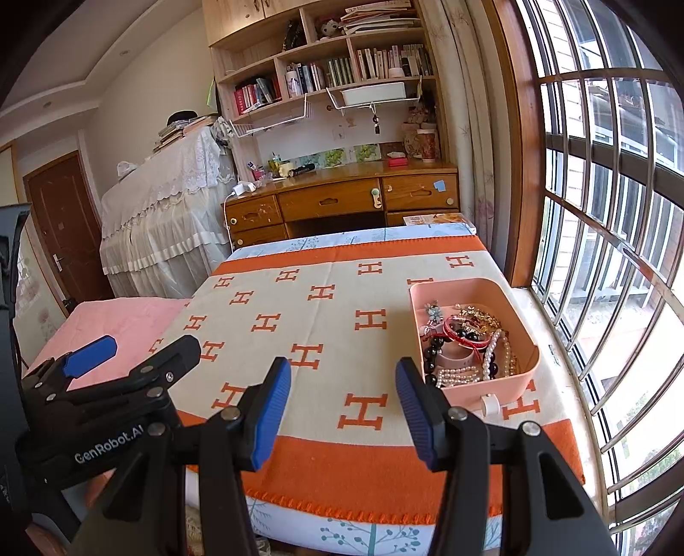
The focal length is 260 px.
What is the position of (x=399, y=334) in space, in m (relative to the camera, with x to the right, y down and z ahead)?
(0.077, 0.053, 0.343)

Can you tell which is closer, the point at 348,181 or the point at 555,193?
the point at 555,193

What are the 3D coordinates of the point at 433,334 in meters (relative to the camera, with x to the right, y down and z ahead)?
(0.100, 0.043, 0.276)

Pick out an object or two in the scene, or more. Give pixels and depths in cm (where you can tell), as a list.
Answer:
- barred window (598, 238)
- pink box (513, 387): 20.1 cm

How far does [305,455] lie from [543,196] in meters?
0.97

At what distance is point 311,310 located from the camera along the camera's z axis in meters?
0.42

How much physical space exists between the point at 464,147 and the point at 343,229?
68.5 cm

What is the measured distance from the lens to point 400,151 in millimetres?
1381

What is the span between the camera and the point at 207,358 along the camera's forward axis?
371 millimetres

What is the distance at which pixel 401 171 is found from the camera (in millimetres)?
998

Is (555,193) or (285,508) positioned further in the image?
(555,193)

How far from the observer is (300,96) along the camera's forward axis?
1.05m

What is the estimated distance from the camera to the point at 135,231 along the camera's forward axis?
4.463ft

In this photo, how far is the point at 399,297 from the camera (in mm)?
411

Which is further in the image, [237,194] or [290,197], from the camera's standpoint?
[237,194]

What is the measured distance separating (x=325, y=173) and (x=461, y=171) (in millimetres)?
711

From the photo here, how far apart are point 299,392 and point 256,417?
232mm

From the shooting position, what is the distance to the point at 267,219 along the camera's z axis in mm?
1239
